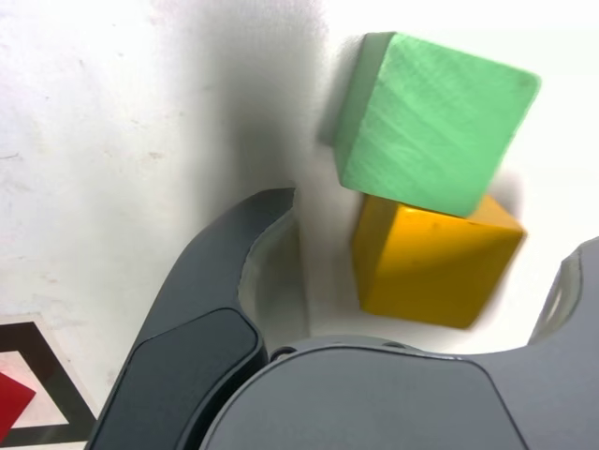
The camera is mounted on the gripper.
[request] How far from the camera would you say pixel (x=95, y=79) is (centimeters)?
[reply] 12.7 cm.
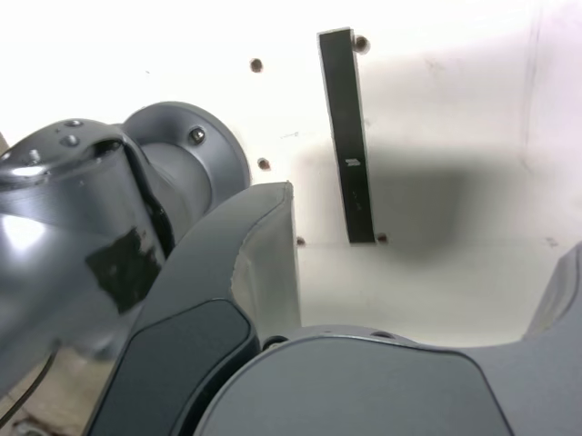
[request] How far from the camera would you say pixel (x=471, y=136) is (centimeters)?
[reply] 21.3 cm.
